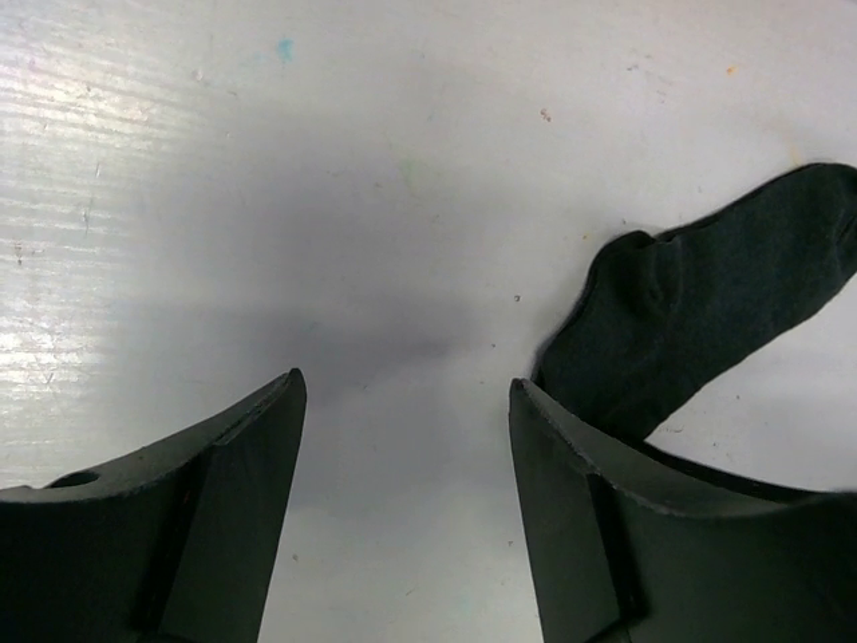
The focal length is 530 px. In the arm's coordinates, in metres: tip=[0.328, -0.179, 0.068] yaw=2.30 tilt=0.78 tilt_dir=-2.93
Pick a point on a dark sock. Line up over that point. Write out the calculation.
Dark sock: at (676, 304)
Where the gripper would land: (345, 340)
Error right in the image ≈ 0.166 m
Error up in the image ≈ 0.003 m
Image right, in the arm's axes = (cos(yaw), sin(yaw)) = (cos(2.30), sin(2.30)) = (-0.666, 0.746)
Image up, in the arm's axes = (-sin(yaw), cos(yaw)) = (-0.746, -0.666)
Move = error right * image right + error up * image up = 0.166 * (-0.666, 0.746) + 0.003 * (-0.746, -0.666) = (-0.113, 0.122) m
New position = tip + move = (0.328, -0.179) + (-0.113, 0.122) = (0.215, -0.057) m
Distance to move = sqrt((-0.113)^2 + 0.122^2) = 0.166 m
Lined up before the move (within 0.02 m)? 0.166 >= 0.02, so no
